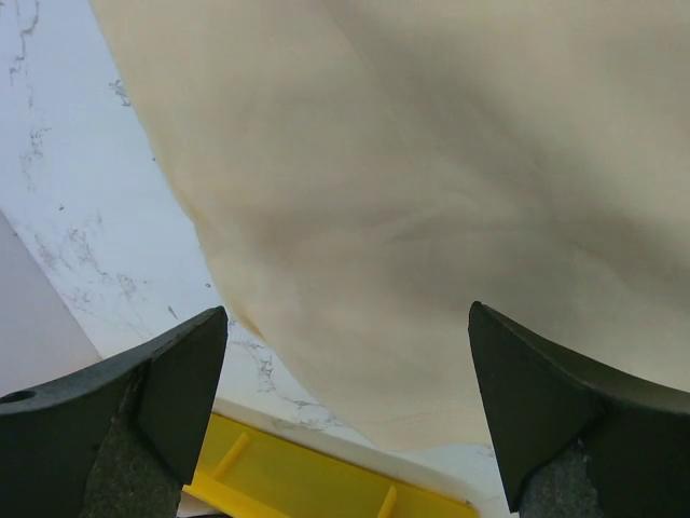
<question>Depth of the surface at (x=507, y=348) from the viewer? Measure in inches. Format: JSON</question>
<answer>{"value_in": 4.4}</answer>
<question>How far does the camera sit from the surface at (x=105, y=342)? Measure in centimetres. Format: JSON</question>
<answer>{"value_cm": 39.7}</answer>
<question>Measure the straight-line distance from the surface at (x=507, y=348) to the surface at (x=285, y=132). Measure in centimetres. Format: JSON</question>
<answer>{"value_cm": 11.1}</answer>
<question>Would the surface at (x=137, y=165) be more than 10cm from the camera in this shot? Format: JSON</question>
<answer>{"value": true}</answer>
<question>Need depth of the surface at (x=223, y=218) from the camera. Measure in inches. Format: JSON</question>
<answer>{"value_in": 8.3}</answer>
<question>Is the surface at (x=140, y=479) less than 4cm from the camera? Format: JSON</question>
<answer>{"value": false}</answer>
